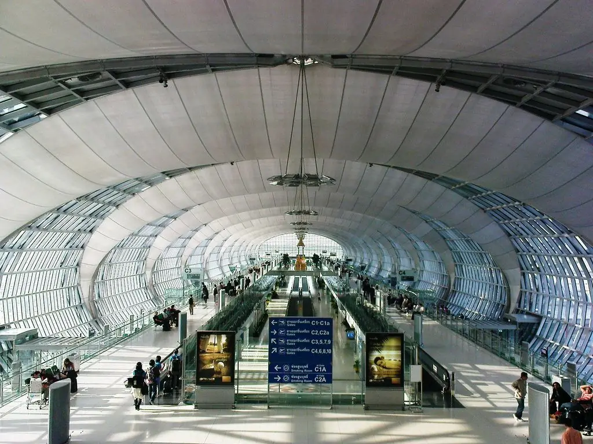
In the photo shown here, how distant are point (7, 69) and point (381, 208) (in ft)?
130

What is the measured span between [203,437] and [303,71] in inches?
419

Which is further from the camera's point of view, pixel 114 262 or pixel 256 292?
pixel 114 262

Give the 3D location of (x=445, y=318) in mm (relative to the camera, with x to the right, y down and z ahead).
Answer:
(7674, 4981, 26266)

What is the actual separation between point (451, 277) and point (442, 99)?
41.2 m

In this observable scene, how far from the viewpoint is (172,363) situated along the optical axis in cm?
1445

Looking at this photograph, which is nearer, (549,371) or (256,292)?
(549,371)

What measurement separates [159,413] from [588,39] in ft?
38.8

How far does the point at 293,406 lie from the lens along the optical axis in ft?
41.1

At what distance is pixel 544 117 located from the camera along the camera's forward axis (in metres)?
19.7

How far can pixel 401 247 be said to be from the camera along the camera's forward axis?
78.0m

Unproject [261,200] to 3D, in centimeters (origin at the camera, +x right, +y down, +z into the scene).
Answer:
(-350, -217, 5084)

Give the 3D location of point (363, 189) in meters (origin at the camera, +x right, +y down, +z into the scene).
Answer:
(5.23, -2.51, 39.75)

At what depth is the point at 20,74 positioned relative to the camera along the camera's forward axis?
48.3 feet

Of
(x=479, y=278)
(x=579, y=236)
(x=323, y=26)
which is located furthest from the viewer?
(x=479, y=278)

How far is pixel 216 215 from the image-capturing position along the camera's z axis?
5388 centimetres

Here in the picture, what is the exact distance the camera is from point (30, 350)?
16500 mm

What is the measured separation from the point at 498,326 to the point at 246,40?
34623 millimetres

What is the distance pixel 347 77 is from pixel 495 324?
27919mm

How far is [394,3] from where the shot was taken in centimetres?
920

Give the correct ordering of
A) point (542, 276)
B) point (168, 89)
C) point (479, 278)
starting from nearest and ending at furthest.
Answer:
1. point (168, 89)
2. point (542, 276)
3. point (479, 278)

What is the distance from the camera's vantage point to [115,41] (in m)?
10.7

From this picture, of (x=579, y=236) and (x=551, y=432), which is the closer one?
(x=551, y=432)
